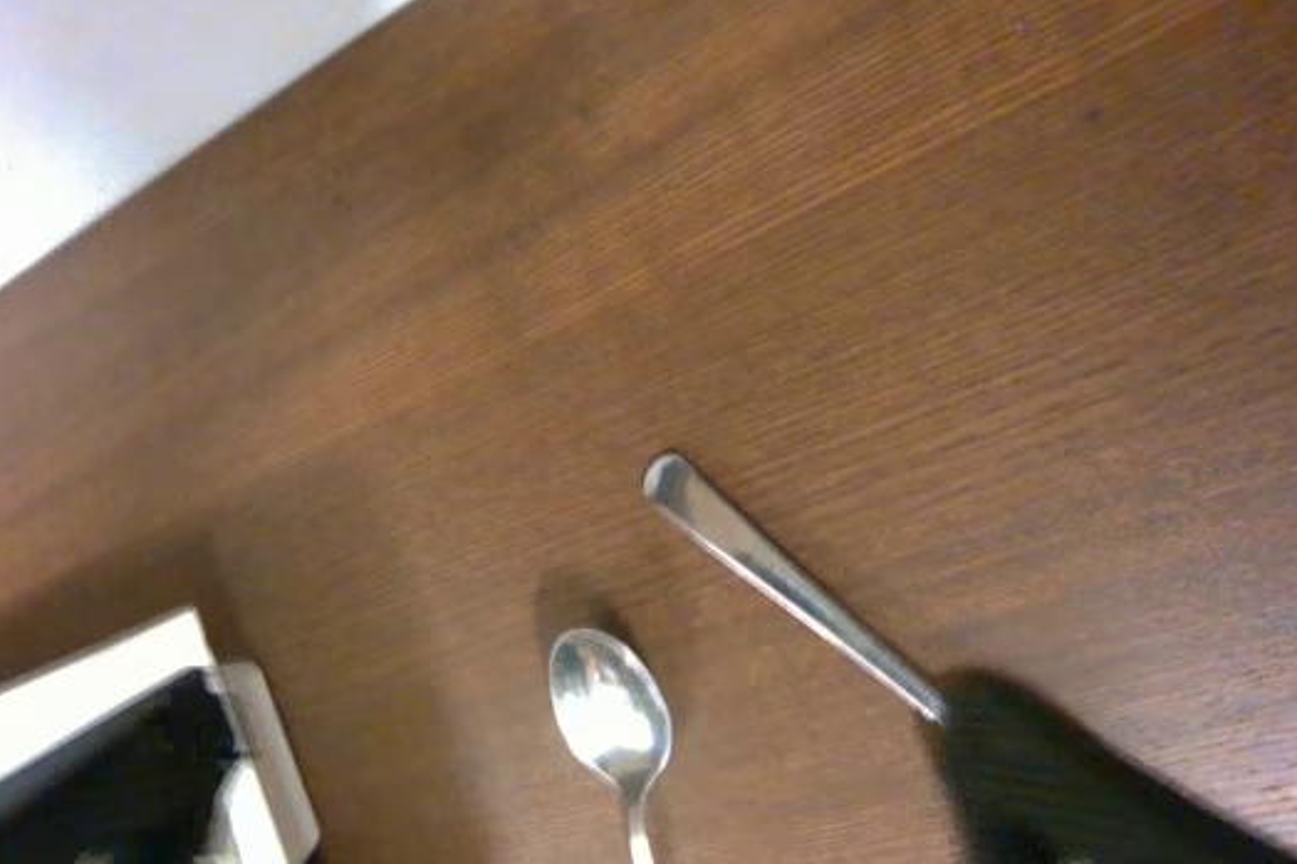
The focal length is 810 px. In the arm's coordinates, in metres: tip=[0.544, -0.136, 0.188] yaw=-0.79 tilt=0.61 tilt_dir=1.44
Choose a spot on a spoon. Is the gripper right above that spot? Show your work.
Spoon: pixel (615, 716)
Spot straight below the gripper: (803, 542)
Error right in the image ≈ -0.065 m
Error up in the image ≈ -0.065 m
Image right, in the arm's axes = (cos(yaw), sin(yaw)) = (cos(-0.79), sin(-0.79)) = (0.704, -0.710)
Image up, in the arm's axes = (-sin(yaw), cos(yaw)) = (0.710, 0.704)
Move = error right × image right + error up × image up = -0.065 × (0.704, -0.710) + (-0.065) × (0.710, 0.704) = (-0.092, 0.000) m
New position = tip + move = (0.544, -0.136) + (-0.092, 0.000) = (0.452, -0.136) m
Length of the move = √((-0.092)² + 0.000²) = 0.092 m
Lined up (within 0.02 m)? 0.092 ≥ 0.02, so no
